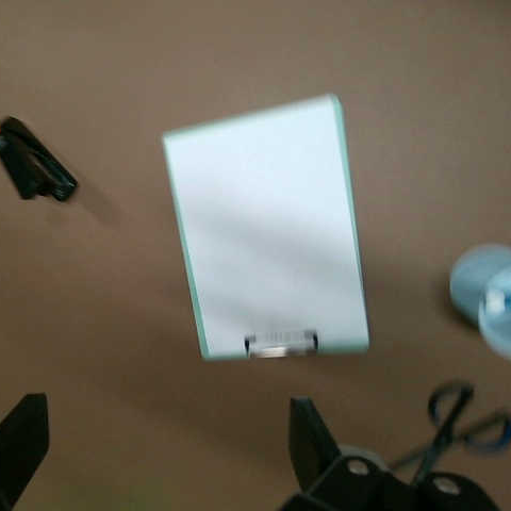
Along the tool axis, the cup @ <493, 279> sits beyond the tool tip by 22.8cm.
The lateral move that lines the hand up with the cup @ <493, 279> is 29.5cm right.
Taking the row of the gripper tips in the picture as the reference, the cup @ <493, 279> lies above it.
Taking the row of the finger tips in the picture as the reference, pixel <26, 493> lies below it.
